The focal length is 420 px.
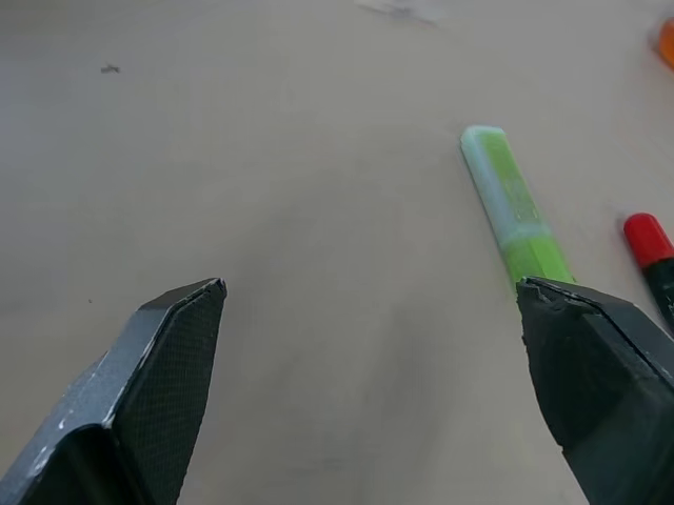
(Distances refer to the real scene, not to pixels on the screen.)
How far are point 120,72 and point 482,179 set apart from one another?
0.196 meters

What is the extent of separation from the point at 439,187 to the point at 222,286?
15.2cm

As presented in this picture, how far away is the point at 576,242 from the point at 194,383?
221 mm

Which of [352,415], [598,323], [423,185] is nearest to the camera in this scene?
[598,323]

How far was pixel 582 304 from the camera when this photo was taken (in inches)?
2.95

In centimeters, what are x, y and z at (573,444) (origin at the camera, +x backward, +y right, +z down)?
(-7.4, 4.3, 3.5)

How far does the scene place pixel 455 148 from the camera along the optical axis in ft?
0.794

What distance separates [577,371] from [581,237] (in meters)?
0.188

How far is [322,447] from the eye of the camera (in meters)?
0.120

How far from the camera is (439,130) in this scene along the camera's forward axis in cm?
24.8

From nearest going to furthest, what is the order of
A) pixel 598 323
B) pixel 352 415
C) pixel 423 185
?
pixel 598 323, pixel 352 415, pixel 423 185

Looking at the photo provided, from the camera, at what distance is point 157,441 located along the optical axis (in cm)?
6.4

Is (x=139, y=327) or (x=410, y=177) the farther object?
(x=410, y=177)

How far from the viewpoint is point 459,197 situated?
22.1 cm

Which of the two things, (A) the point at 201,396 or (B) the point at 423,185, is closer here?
(A) the point at 201,396

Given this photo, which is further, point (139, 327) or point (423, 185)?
point (423, 185)

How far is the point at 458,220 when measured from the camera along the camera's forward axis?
211 mm

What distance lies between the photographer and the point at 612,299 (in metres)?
0.075

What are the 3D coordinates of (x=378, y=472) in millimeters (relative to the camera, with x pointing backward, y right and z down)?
(-122, 14, 65)

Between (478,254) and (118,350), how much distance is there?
0.567 feet

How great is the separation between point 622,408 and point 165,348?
7.2 centimetres

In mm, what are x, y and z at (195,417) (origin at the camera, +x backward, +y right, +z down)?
(-79, -26, 31)

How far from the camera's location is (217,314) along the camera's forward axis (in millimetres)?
96
